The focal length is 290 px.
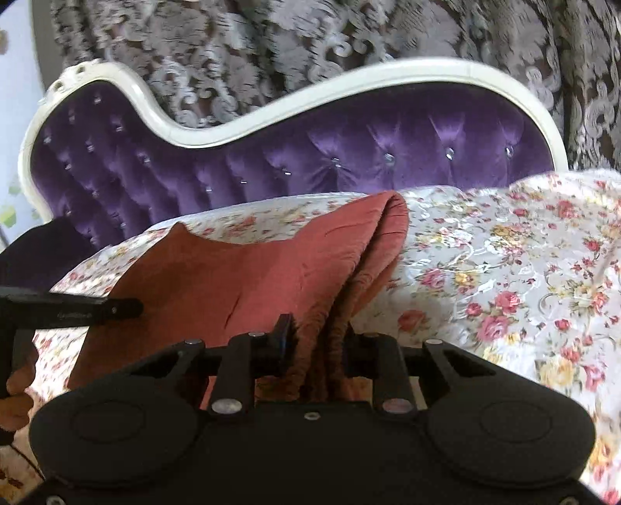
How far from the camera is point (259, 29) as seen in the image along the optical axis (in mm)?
409

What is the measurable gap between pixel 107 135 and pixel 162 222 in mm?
279

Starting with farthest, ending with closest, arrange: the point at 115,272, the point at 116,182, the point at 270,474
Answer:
the point at 116,182
the point at 115,272
the point at 270,474

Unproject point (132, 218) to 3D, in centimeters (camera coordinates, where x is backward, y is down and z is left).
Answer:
(-62.5, -9.3, 46.2)

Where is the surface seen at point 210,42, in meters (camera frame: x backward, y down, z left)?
(-0.486, -0.473, 0.233)

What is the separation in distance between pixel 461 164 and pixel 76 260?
87.9cm

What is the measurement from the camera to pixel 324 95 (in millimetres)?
420

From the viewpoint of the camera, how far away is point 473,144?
358 mm

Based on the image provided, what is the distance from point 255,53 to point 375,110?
262mm

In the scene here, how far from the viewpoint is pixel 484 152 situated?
357mm

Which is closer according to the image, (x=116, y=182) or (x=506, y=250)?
(x=506, y=250)

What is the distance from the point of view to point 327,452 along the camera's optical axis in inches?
1.74

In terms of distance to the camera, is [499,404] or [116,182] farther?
[116,182]

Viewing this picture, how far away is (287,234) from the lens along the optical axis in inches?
15.52

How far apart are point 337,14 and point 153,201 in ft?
1.820

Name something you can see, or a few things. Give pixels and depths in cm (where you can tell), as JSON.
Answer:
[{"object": "floral bedspread", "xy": [523, 272], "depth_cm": 21.8}, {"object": "pants", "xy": [252, 280]}]

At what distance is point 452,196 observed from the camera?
37.0cm

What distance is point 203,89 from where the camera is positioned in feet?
1.759
